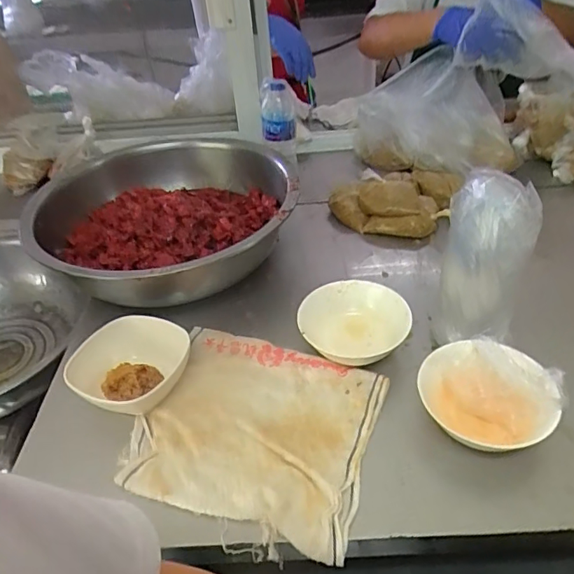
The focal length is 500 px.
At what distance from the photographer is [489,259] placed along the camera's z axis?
0.546 meters

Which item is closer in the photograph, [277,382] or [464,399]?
[464,399]

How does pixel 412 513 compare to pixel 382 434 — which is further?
pixel 382 434

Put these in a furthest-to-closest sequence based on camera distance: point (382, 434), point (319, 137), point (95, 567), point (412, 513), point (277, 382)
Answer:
point (319, 137)
point (277, 382)
point (382, 434)
point (412, 513)
point (95, 567)

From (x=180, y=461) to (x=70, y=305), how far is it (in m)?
0.565

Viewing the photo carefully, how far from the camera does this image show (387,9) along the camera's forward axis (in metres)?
1.049

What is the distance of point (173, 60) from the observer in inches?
93.63

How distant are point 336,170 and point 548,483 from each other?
2.479 ft

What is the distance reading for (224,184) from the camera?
0.990 m

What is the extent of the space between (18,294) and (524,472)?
0.927m

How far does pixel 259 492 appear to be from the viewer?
513 millimetres

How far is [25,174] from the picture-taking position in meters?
1.060

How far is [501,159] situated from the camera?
38.04 inches

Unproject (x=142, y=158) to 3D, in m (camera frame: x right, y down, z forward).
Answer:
(-0.269, -0.241, 0.943)

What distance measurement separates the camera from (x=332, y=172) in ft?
3.598

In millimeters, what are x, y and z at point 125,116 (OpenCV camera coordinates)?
(-378, -399, 1178)

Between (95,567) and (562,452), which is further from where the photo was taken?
(562,452)

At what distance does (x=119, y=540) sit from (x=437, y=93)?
95.4 cm

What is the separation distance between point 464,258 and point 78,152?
865 millimetres

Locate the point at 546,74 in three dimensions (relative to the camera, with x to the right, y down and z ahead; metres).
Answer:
(0.482, -0.394, 0.936)

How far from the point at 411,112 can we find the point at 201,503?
0.838 metres

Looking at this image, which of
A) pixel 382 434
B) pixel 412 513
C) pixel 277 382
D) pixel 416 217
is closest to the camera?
pixel 412 513

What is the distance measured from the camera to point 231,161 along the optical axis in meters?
0.936
